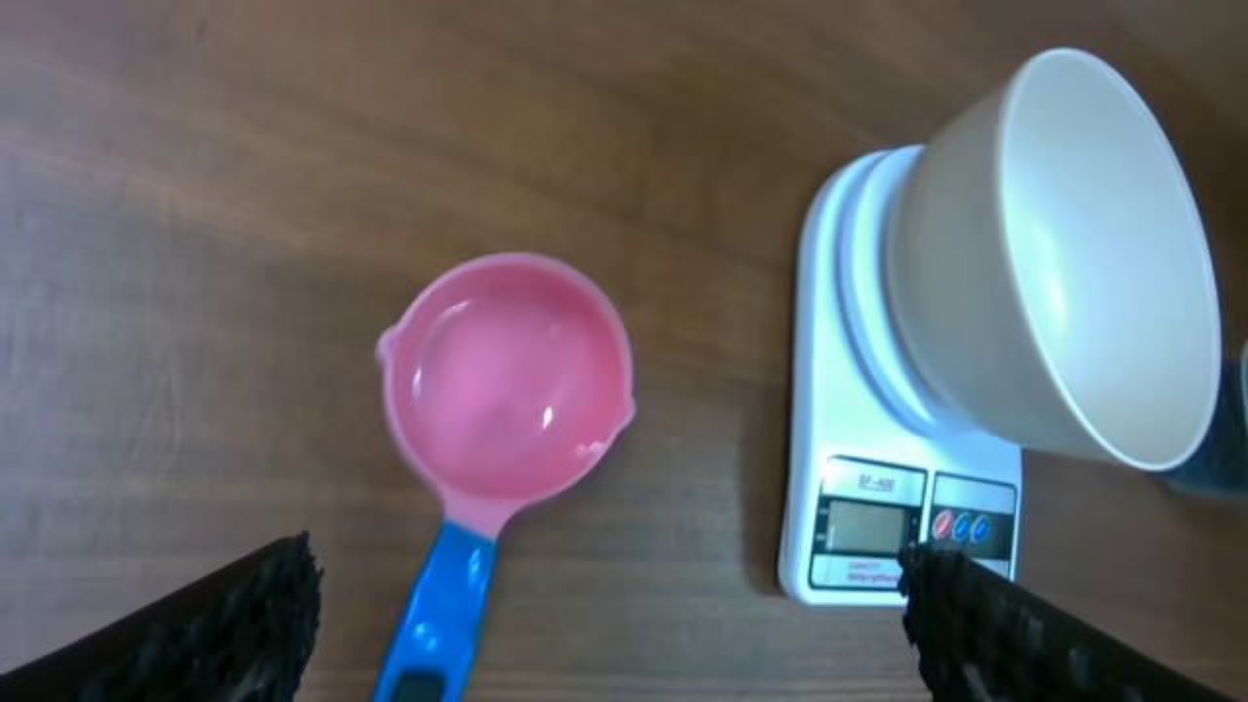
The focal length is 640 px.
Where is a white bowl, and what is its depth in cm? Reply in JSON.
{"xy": [1050, 272], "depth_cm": 32.3}
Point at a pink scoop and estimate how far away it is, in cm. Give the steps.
Pixel: (504, 357)
Endpoints: (436, 279), (576, 479)
Size in pixels = sqrt((576 - 436)^2 + (479 - 279)^2) = 244 px
Actual size ≈ 7.3 cm
Distance from the camera = focal length * actual size / size in pixels = 640 * 7.3 / 244 = 19.1 cm
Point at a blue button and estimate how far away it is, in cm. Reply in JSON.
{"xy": [964, 517], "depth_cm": 30.3}
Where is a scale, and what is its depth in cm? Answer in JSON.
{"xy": [903, 476], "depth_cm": 28.2}
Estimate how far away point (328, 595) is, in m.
0.184
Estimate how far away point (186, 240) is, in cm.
18.0
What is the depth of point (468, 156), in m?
0.227
